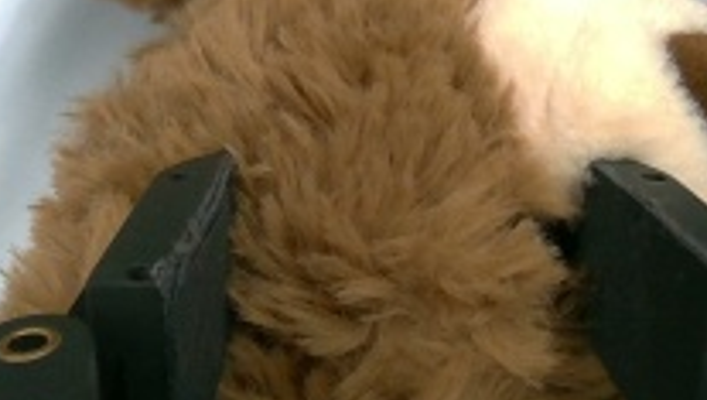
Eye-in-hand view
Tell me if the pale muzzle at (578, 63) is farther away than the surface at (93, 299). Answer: yes
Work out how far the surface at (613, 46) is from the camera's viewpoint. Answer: Estimated at 9.5 cm.
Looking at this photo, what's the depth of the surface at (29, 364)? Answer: Its depth is about 6.2 cm.
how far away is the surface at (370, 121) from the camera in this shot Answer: It's about 9.4 cm away.
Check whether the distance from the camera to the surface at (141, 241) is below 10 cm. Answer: yes
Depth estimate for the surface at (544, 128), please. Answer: Its depth is about 9.4 cm.
